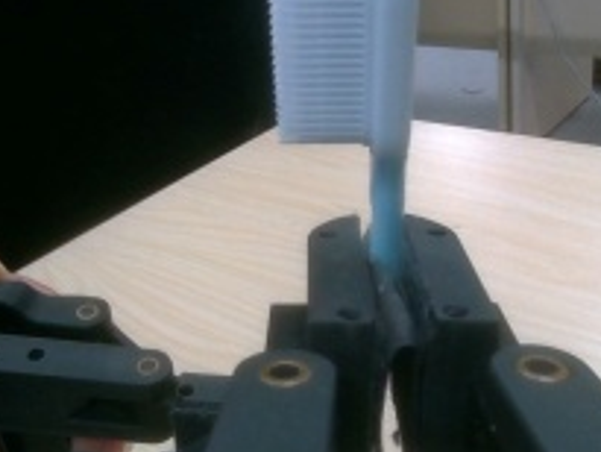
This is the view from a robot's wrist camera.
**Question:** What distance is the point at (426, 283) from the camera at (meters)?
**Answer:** Around 0.082 m.

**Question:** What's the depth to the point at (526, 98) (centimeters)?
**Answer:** Around 173.4 cm.

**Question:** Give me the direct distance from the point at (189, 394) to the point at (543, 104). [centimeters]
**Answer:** It comes to 187.1 cm.

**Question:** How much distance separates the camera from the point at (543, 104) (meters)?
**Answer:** It's 1.812 m away.

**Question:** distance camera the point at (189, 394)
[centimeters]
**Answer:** Its depth is about 13.0 cm.

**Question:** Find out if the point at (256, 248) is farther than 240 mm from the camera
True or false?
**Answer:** true

